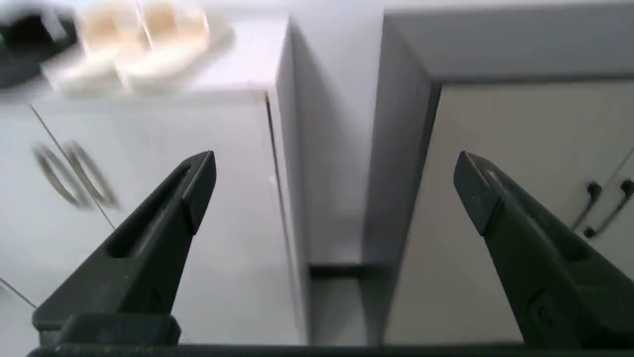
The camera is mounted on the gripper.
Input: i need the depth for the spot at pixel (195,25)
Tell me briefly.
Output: About 496 mm from the camera.
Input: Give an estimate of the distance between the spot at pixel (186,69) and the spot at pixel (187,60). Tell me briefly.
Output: Approximately 12 mm.
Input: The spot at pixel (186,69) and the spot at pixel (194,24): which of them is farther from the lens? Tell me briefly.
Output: The spot at pixel (194,24), I'd say.
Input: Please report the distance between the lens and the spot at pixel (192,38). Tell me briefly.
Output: Around 475 mm.
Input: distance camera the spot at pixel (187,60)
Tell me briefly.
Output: 429 mm, roughly.
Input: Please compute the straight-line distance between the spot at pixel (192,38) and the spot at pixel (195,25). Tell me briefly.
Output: Roughly 36 mm in a straight line.
